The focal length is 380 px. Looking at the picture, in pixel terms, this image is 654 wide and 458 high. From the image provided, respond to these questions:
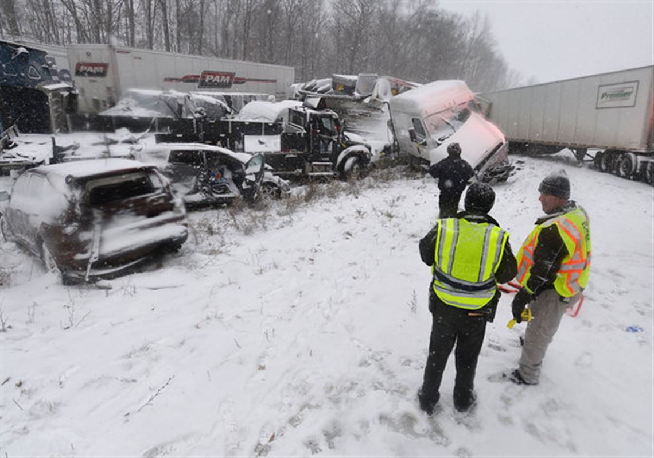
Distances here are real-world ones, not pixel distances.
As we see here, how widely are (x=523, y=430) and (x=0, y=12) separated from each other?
120ft

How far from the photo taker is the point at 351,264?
5660mm

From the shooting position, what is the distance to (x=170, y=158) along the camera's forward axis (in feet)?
24.9

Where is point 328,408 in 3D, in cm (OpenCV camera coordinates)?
(1, 140, 293)

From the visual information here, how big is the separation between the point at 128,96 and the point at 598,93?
14514 millimetres

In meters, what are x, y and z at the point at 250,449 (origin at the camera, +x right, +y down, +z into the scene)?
(-0.52, 1.51, 2.58)

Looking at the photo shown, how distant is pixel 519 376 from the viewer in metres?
3.22

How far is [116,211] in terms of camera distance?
5.01 m

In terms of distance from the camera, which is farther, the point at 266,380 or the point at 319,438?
the point at 266,380

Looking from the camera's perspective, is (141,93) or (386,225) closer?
(386,225)

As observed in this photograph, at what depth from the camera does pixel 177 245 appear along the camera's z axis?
5.76 metres

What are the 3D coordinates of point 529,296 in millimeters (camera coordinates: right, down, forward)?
(1535, 512, 2859)

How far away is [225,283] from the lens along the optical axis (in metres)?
5.05

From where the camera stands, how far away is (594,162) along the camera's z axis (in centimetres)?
1341

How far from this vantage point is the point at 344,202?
29.9 feet

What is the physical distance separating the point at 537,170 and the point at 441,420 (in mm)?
12190

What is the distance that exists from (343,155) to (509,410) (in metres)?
9.91

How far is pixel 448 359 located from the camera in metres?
3.55

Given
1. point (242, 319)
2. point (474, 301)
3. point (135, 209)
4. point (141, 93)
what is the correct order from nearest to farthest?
point (474, 301)
point (242, 319)
point (135, 209)
point (141, 93)

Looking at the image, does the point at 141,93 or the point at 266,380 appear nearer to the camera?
the point at 266,380

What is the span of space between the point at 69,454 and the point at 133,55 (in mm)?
17651

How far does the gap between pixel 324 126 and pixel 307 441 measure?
33.8 feet

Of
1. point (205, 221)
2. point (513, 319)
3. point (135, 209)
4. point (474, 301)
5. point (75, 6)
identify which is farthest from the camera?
point (75, 6)
